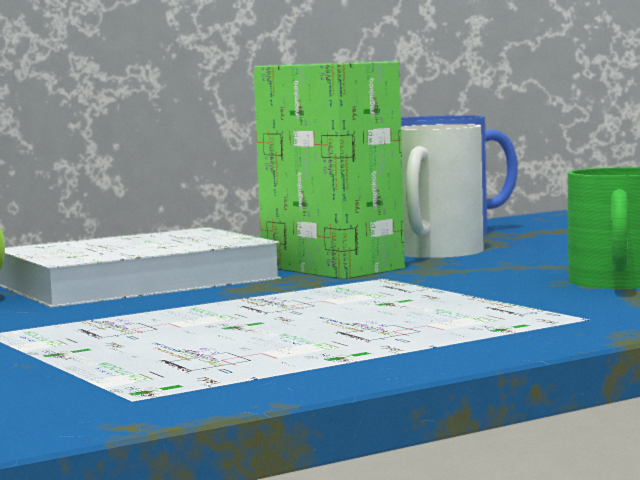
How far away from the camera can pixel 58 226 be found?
189.09 inches

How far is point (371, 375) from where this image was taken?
0.674 meters

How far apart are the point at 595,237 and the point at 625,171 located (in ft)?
0.250

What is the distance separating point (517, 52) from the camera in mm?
4378

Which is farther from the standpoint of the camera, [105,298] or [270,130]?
[270,130]

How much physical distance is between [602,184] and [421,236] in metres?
0.210

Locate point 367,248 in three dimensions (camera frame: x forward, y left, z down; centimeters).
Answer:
(98.8, -3.5, 0.6)

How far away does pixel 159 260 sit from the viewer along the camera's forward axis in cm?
94.0

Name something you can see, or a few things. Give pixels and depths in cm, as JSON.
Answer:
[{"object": "book", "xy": [136, 265], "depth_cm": 93.1}]

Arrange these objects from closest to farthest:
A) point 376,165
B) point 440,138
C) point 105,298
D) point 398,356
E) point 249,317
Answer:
point 398,356 < point 249,317 < point 105,298 < point 376,165 < point 440,138

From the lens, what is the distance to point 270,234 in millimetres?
1035

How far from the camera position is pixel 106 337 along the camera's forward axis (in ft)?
2.599

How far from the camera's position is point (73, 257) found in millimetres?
941

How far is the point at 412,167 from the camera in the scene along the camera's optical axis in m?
1.030

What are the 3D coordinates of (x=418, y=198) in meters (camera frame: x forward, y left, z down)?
(1.033, -0.076, -0.032)

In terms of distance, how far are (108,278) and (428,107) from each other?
3608 mm

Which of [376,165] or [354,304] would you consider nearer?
[354,304]

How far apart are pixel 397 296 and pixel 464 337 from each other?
14.4 cm
